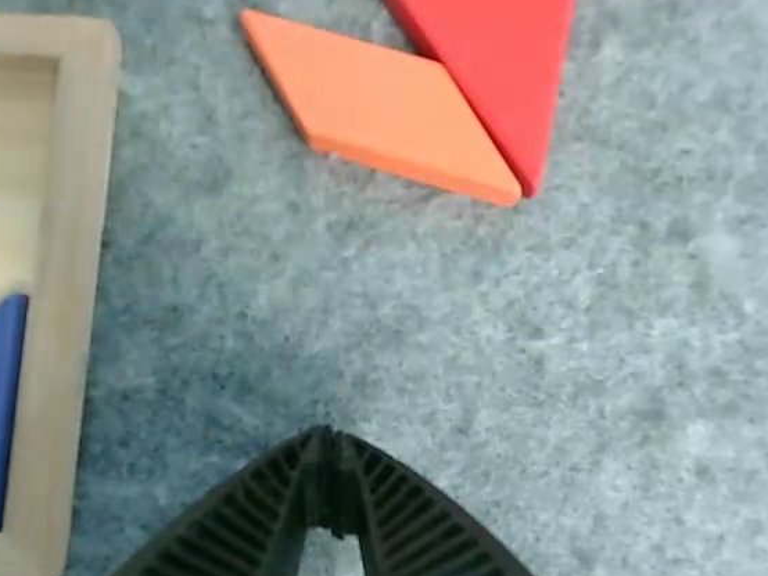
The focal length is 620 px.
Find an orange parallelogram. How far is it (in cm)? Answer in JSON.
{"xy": [381, 107], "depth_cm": 13.7}
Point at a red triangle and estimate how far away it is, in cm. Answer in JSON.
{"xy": [502, 45], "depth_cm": 14.1}
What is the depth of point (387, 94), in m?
0.138
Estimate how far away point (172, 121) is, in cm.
14.5
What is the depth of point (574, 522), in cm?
13.4
